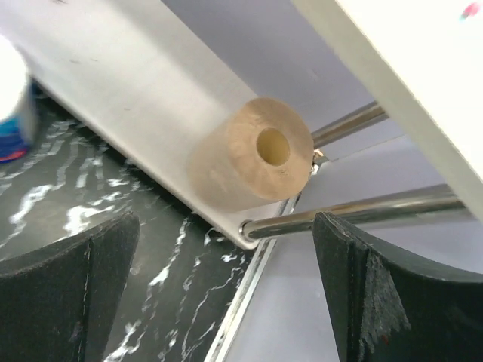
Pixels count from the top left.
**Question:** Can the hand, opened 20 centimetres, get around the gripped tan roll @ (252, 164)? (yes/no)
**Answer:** Yes

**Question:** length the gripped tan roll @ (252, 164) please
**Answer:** 14.5 centimetres

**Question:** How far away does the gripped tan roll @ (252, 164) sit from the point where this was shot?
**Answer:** 28.7 centimetres

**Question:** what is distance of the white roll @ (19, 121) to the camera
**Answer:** 27.6 centimetres

